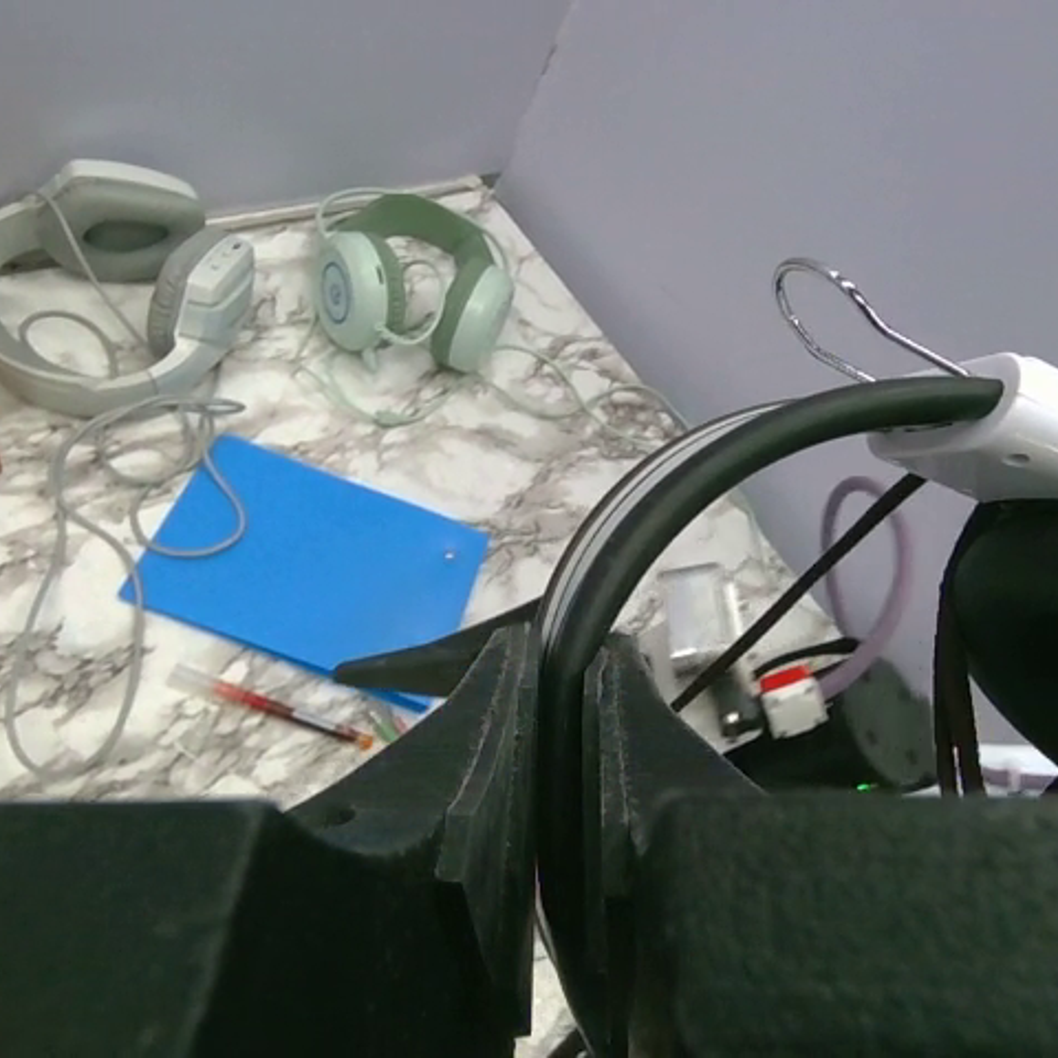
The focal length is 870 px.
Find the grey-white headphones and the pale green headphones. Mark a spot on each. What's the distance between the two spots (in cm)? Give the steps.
Grey-white headphones: at (133, 219), depth ≈ 66.5 cm
Pale green headphones: at (360, 292), depth ≈ 71.2 cm
Offset in the image plane ≈ 17.0 cm
Depth offset = 71.2 - 66.5 = 4.7 cm
Straight-line distance = sqrt(offset in the image plane^2 + depth offset^2) = sqrt(17.0^2 + 4.7^2) = 17.6 cm
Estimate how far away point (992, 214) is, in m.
0.677
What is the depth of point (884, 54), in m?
0.686
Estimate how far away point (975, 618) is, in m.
0.184
